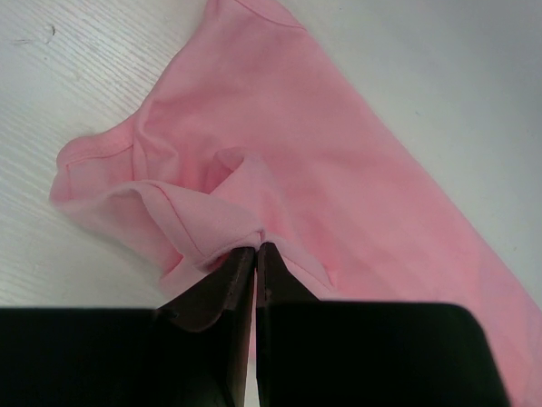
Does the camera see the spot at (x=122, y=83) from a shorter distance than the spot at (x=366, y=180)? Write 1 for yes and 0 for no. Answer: 1
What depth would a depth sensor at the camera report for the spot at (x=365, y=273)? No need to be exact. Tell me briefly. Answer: 29cm, roughly.
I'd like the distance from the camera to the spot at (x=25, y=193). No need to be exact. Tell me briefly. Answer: The camera is 19cm from the spot at (x=25, y=193).
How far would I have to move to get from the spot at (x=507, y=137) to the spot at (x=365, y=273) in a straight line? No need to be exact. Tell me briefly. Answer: About 20cm, straight-line.
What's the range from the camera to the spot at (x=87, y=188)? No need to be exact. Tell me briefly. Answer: Its depth is about 20cm.
